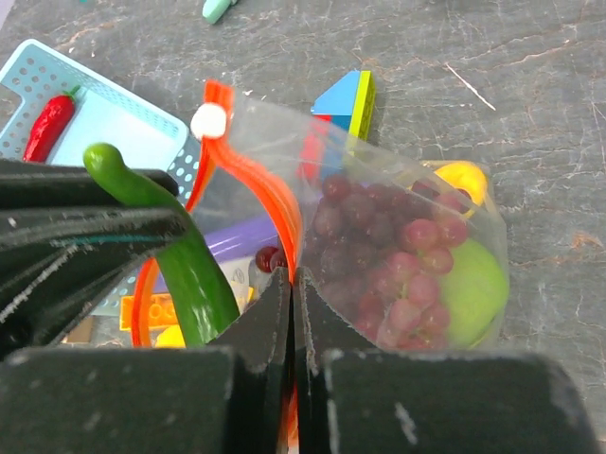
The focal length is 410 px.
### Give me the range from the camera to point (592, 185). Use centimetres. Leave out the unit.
32.6

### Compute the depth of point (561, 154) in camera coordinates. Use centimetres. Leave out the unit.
34.0

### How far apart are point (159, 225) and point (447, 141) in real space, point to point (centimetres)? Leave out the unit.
30.4

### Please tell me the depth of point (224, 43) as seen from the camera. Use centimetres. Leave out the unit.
49.0

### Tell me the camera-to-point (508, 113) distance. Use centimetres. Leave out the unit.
36.2

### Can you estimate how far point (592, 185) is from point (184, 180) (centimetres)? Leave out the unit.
35.0

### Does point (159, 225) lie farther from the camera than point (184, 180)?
No

